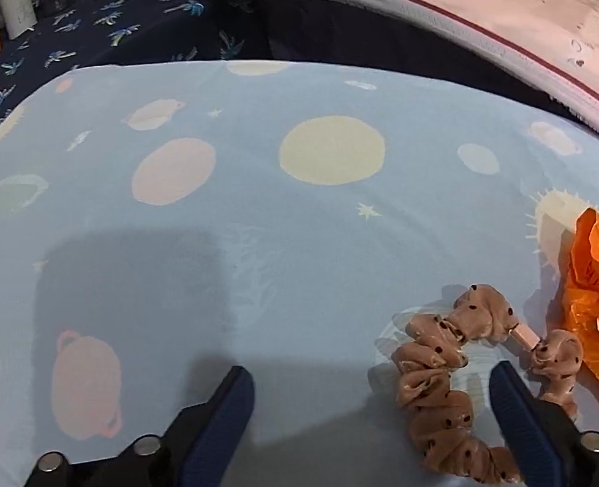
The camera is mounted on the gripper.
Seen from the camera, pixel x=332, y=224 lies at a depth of 15.8 centimeters.
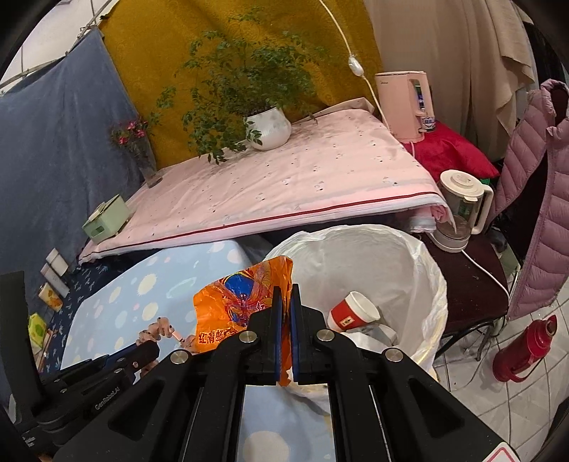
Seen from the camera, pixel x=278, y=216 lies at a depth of 39.2 centimeters.
